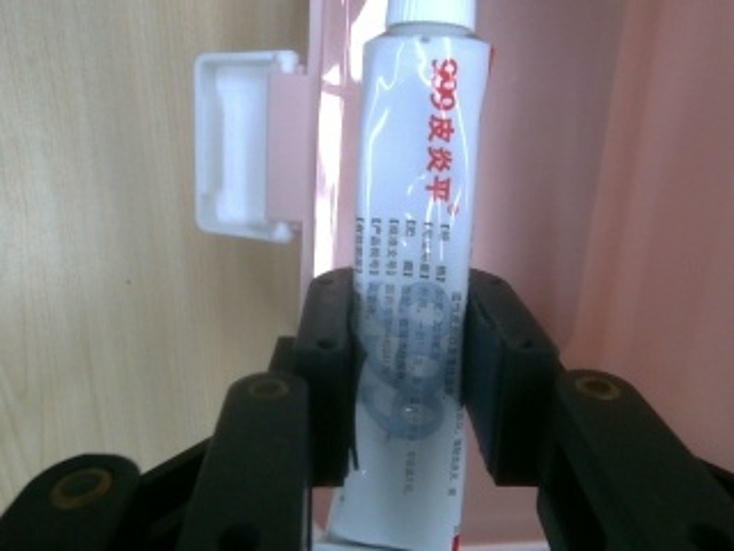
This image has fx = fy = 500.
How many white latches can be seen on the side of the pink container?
One
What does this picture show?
A black gripper holds a white tube with red Chinese lettering over a pink plastic box on a light wood-look surface.
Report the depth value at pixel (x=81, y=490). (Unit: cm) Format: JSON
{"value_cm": 5.5}
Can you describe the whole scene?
A white tube with a white cap and red and dark printing is held between two black gripper fingers. Behind it is a pink plastic container with a white latch on its left side. The container rests on a pale surface with a wood grain look.
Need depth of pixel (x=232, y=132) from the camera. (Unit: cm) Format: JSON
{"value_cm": 13.3}
